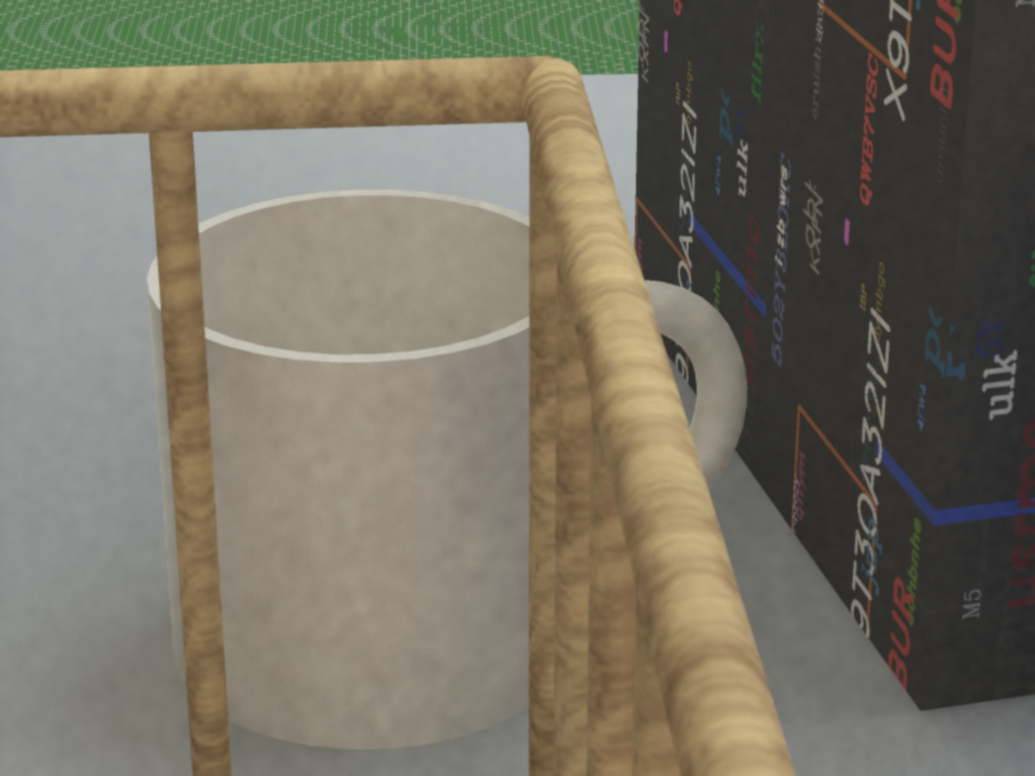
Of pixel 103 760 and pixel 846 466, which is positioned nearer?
pixel 103 760

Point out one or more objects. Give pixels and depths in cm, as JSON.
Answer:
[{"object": "mug", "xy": [383, 459], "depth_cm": 45.3}]

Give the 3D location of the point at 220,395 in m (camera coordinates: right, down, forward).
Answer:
(-0.053, 0.001, 0.456)

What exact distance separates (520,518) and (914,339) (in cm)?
7.9

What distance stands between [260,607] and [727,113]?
0.165m

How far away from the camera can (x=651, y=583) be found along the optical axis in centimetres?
25.3

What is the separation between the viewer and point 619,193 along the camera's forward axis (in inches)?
28.68

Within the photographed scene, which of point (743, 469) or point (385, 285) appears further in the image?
point (743, 469)

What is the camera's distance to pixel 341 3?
3.015 metres

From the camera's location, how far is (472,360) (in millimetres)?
451

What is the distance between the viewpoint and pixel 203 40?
114.03 inches

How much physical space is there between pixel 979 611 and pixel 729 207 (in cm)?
12.6

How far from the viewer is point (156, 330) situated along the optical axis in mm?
470

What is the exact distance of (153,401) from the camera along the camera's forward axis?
610 mm

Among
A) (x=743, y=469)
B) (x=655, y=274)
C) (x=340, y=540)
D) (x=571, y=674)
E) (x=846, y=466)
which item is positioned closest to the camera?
(x=571, y=674)

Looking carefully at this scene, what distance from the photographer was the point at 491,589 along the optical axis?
1.552 ft

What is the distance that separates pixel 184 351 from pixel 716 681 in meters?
0.186

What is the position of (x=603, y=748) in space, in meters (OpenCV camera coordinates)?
(0.011, 0.047, 0.333)
